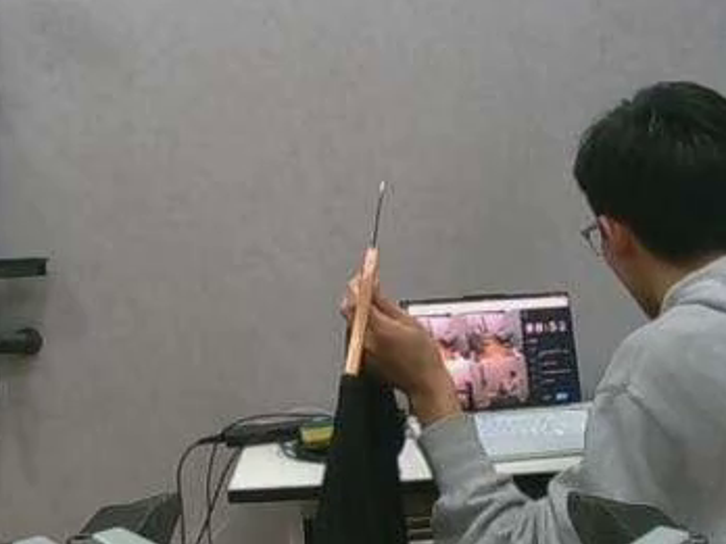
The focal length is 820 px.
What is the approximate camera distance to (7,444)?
1.735 m

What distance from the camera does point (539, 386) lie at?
1573mm

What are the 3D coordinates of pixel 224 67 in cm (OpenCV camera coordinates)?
(-29.0, -42.6, 172.9)

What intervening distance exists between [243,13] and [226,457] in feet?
3.091

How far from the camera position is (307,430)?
1.459 meters

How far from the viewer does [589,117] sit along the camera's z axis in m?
1.740

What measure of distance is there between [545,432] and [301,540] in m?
0.495

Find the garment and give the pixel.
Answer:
(359, 465)

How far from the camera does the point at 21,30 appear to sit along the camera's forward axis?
5.609 feet

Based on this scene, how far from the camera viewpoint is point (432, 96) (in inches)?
68.82

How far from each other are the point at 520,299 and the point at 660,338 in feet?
2.863

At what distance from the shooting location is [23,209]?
5.650 ft

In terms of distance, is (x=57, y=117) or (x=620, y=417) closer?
(x=620, y=417)

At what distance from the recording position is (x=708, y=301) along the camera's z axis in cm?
75.6

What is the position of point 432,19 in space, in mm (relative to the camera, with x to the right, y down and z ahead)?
(145, -524, 1742)

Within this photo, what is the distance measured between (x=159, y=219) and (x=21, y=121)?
35.3 centimetres

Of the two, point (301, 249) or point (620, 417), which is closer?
point (620, 417)

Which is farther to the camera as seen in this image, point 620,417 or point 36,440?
point 36,440
